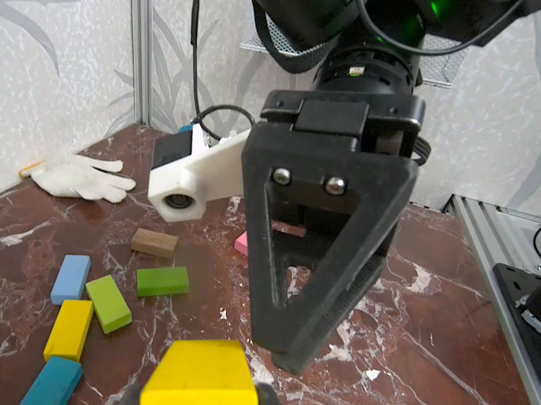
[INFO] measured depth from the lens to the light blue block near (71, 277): 31.9 cm.
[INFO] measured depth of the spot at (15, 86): 45.0 cm.
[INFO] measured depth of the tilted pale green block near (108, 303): 30.6 cm.
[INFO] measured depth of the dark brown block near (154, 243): 39.7 cm.
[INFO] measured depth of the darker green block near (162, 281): 35.0 cm.
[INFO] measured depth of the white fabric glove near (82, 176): 48.5 cm.
